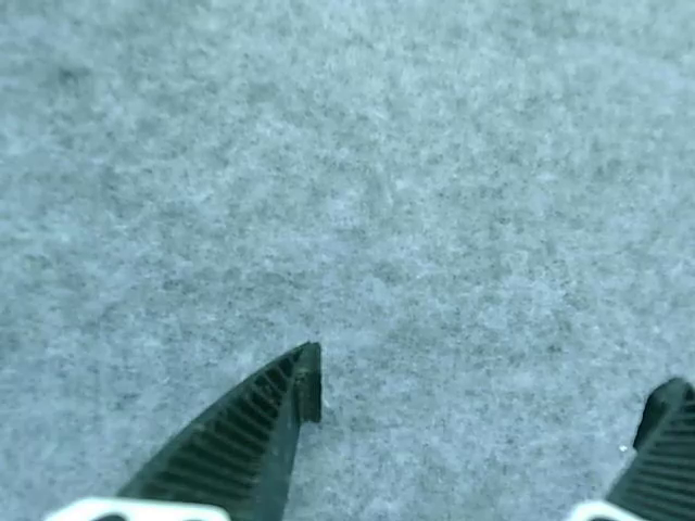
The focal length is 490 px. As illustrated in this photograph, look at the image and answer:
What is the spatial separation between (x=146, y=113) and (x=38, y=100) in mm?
25

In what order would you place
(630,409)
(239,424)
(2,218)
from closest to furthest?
(239,424)
(2,218)
(630,409)

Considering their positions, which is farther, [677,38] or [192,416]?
[677,38]

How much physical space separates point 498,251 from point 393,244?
3.0 centimetres

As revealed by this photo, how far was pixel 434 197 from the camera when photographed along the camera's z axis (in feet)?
0.439

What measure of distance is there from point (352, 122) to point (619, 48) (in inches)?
3.35

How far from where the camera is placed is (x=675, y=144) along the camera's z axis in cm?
14.7

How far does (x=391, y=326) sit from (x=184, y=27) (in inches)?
3.70

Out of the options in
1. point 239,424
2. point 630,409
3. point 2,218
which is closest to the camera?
point 239,424

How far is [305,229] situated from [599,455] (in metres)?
0.101

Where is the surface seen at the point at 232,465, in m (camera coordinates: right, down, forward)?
(-0.022, 0.035, 0.083)

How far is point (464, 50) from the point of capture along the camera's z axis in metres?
0.139

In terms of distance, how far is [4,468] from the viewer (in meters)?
0.113

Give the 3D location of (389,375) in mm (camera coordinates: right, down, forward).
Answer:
(8, 30, 128)

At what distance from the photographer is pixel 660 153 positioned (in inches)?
5.73

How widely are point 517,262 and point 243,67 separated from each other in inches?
3.54

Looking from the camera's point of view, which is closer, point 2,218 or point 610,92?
point 2,218

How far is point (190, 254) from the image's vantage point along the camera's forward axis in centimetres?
12.3

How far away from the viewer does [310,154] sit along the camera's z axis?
0.129 metres

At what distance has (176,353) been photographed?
0.395ft

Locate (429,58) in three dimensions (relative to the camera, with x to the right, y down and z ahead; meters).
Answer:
(0.019, -0.056, 0.137)

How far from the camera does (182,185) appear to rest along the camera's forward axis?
0.124m

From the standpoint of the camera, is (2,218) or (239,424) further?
(2,218)
